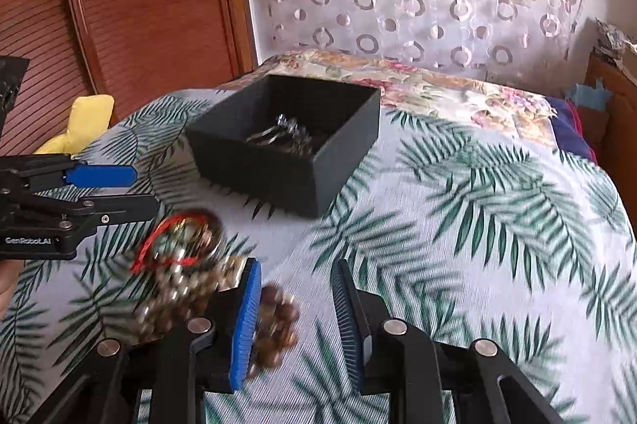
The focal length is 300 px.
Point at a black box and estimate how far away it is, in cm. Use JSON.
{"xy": [249, 167], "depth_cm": 22.2}
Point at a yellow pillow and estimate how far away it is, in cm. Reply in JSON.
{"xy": [84, 120], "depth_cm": 54.4}
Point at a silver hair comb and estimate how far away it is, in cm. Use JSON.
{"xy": [281, 133], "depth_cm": 27.8}
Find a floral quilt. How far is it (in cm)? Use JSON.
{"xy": [446, 88], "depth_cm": 107.3}
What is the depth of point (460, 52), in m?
1.608
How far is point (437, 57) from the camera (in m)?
1.714
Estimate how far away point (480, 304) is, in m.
0.151
